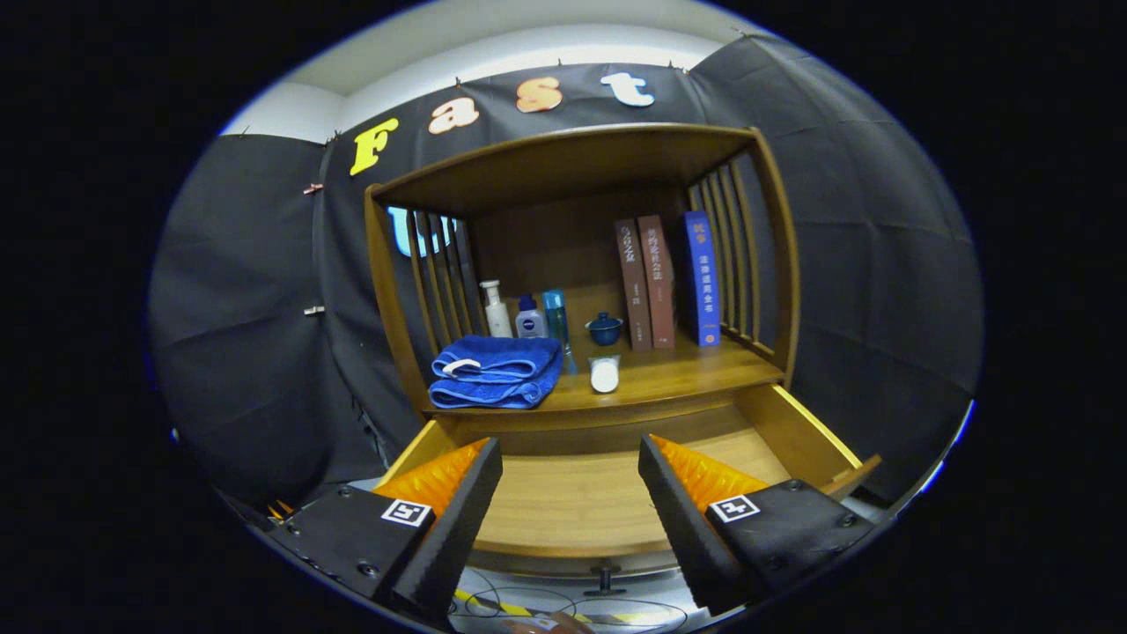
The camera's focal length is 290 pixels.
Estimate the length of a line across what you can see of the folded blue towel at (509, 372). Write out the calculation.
Actual size ≈ 19.5 cm
Edge pixels: (432, 372), (561, 372)
Size in the image = 561 - 432 = 129 px
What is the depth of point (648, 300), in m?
0.496
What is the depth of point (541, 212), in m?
0.609
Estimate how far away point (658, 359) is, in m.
0.459
